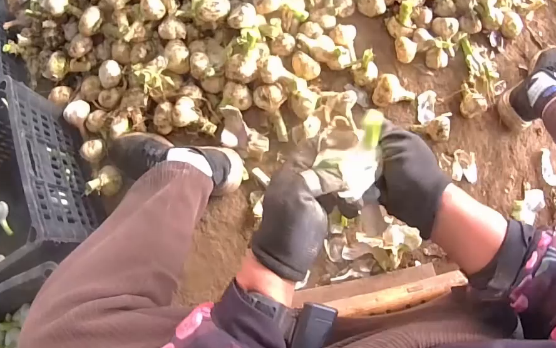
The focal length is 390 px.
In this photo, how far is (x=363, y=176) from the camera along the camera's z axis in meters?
0.36

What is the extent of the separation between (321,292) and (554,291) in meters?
0.40

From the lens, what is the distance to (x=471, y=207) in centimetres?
32.8

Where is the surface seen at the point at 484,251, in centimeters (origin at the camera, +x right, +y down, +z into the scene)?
(19.0, 7.2, 31.5)

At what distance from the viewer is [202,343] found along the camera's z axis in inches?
11.86

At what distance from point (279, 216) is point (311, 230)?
0.03 metres

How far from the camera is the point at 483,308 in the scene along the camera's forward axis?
308 mm

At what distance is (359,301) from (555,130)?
16.95 inches

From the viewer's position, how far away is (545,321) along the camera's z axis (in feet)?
0.87

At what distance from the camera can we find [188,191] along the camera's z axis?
1.809ft

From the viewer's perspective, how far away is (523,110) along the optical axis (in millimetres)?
597

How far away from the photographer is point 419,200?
34.6 centimetres

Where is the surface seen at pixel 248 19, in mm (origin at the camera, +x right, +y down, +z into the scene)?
(-50, -254, 599)

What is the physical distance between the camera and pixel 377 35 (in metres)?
0.71

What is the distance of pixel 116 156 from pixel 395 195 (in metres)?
0.51

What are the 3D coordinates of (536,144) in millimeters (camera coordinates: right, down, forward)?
(511, -61, 641)
